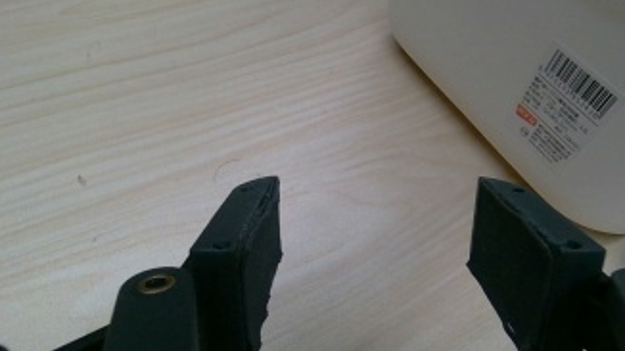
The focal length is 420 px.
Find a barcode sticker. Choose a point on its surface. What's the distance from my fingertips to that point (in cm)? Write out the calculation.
Where the fingertips would meet: at (378, 217), depth ~ 11.4 cm
Barcode sticker: at (570, 100), depth ~ 13.4 cm
Forward = object depth - fingertip depth = 13.4 - 11.4 = 2.0 cm
Right of the fingertips ~ 6.4 cm
Down from the fingertips ~ -3.6 cm
Total distance = sqrt(forward**2 + right**2 + down**2) = sqrt(2.0**2 + 6.4**2 + (-3.6)**2) = 7.6 cm
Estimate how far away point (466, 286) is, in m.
0.153
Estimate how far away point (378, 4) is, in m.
0.248
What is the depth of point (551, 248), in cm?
7.4
